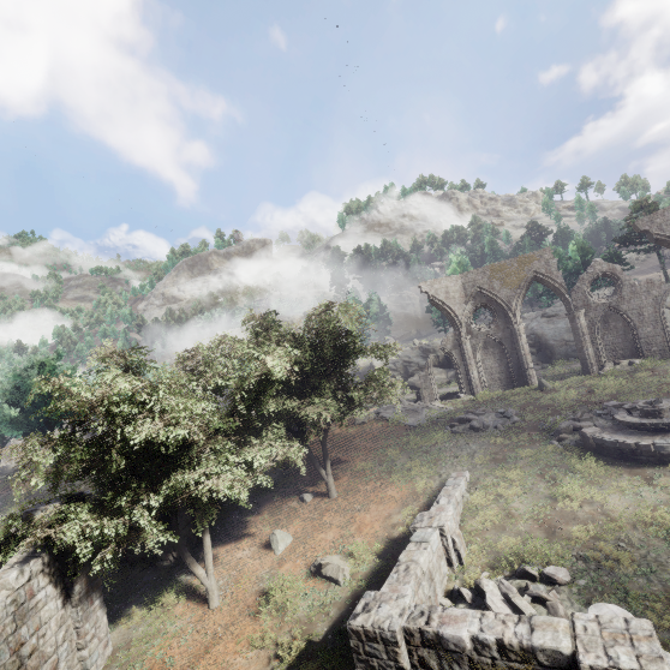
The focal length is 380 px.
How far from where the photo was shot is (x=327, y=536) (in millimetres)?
16315

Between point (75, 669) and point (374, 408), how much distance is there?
87.7 feet

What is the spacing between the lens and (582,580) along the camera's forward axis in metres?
10.8

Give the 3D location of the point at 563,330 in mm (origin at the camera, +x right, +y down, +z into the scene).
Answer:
(23839, -273, 40503)

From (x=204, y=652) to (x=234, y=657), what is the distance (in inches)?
48.8

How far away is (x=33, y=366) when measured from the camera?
113 feet

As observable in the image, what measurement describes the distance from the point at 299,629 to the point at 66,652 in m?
7.16

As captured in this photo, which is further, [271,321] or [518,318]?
[518,318]

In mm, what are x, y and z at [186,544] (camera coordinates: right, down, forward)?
(-6994, 9940, 17564)

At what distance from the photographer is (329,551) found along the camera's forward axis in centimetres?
1523

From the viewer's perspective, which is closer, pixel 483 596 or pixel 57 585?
pixel 483 596

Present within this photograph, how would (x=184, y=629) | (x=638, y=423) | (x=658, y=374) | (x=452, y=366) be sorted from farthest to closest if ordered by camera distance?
(x=452, y=366)
(x=658, y=374)
(x=638, y=423)
(x=184, y=629)

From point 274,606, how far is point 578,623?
9528 millimetres

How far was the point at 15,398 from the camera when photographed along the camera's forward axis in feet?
104

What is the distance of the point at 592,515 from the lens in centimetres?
1333

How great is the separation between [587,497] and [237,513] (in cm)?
1635

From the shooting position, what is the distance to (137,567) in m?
17.4

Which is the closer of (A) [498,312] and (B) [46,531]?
(B) [46,531]

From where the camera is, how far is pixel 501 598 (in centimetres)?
1026

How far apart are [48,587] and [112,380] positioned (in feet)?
21.1

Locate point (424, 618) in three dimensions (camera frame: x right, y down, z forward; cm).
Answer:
(202, 644, 842)

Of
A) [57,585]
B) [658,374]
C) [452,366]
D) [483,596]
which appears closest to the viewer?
[483,596]

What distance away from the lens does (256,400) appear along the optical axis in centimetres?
1396
